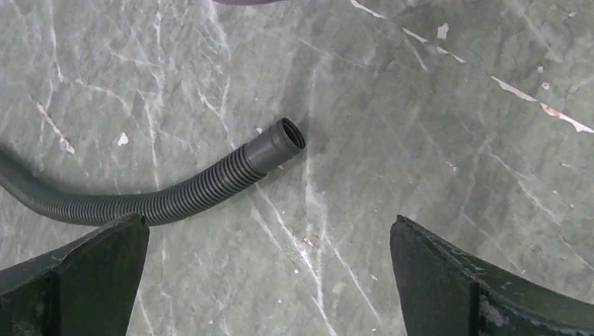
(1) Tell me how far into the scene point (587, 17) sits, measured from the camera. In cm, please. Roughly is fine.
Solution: 21cm
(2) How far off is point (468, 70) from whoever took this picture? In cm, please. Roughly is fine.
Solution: 24cm
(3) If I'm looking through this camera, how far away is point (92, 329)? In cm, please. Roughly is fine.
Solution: 11cm
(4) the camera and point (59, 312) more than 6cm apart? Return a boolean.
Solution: true
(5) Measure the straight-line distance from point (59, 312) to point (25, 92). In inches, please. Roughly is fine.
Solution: 17in
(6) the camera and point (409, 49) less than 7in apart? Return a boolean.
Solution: false
